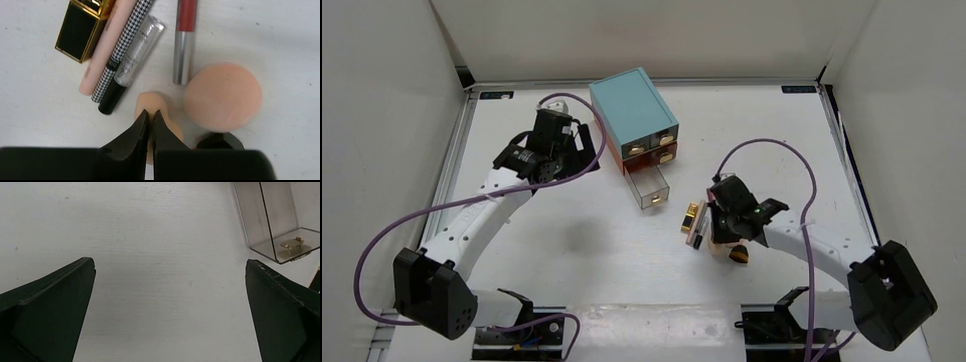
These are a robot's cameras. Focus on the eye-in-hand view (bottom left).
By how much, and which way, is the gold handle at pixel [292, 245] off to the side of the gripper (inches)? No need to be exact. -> The off-center distance of the gold handle at pixel [292, 245] from the gripper centerline is 5 inches to the right.
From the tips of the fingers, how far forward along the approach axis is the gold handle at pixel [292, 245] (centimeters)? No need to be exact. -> The axial distance from the jaws to the gold handle at pixel [292, 245] is 11 centimeters.
